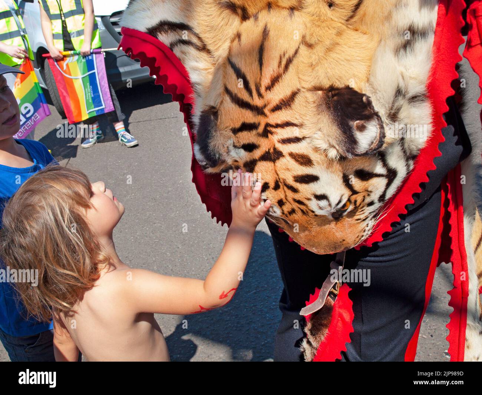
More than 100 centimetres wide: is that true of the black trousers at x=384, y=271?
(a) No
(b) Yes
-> (a) No
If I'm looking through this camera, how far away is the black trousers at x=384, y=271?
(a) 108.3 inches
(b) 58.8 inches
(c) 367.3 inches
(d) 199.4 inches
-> (b) 58.8 inches
